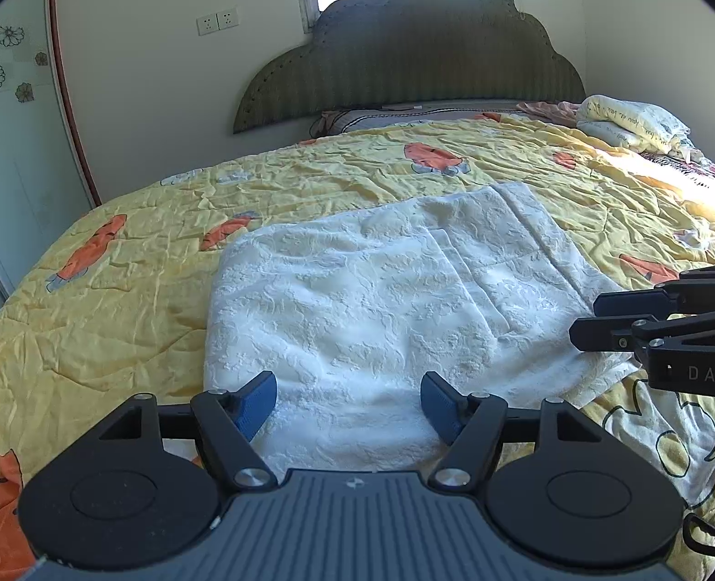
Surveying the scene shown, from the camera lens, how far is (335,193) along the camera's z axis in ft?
1.432

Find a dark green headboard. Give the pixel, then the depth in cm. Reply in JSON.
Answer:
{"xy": [413, 61], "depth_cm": 127.2}

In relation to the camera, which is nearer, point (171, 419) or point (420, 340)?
point (171, 419)

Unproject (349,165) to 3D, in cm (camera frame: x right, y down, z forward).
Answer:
(-1.3, -20.3, 53.2)

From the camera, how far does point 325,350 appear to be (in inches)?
7.13

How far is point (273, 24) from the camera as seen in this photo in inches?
42.01

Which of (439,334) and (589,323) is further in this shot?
(439,334)

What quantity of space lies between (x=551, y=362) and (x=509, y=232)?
11.3 centimetres

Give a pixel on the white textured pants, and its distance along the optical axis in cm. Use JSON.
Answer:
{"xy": [381, 303], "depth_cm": 20.5}

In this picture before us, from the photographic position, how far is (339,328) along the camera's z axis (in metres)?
0.191

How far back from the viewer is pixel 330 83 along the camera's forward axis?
1.252m

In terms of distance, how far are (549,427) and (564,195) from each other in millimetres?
407

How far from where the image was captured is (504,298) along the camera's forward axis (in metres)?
0.196

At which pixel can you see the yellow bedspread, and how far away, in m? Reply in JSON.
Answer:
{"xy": [129, 285], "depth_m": 0.311}

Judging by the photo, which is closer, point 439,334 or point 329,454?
point 329,454

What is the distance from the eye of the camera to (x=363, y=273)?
225 mm

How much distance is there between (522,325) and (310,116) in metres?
1.413

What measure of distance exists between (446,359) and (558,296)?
95 mm

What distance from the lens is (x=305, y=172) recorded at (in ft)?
1.723

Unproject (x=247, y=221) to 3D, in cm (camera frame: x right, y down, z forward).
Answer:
(-13.6, -8.6, 40.2)
